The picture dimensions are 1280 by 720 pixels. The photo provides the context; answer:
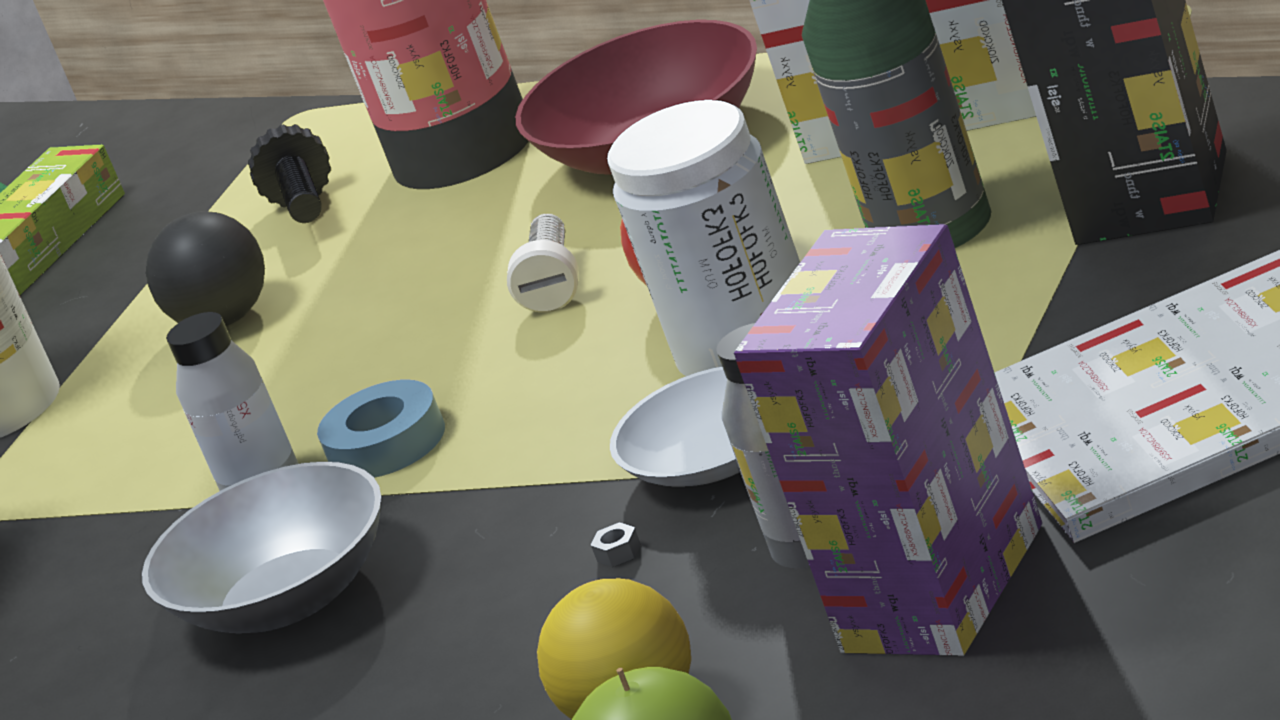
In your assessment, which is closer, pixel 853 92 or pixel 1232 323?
pixel 1232 323

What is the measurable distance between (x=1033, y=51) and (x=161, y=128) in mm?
760

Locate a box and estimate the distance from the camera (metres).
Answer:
[891,439], 1.517 metres

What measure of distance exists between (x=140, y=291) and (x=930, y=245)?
2.412 ft

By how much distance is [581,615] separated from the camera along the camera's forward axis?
1.570 m

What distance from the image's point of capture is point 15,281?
7.230 ft

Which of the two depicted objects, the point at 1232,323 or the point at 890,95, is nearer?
the point at 1232,323

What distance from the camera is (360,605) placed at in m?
1.767

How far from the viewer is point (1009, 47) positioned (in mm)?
1960

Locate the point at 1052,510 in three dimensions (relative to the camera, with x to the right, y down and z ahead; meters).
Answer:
(0.184, 0.067, 1.641)

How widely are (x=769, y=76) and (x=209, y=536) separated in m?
0.492

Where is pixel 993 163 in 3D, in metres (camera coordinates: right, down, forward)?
(0.187, -0.104, 1.950)

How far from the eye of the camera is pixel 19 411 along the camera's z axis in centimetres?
204.8

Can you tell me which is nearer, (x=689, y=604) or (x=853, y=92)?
(x=689, y=604)

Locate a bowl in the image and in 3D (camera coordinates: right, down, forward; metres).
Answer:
(266,548), at (-0.186, 0.094, 1.828)

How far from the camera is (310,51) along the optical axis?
2.763 metres

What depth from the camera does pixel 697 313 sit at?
1.809m

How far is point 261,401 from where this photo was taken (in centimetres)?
186.8

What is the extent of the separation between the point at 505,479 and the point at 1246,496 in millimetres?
398
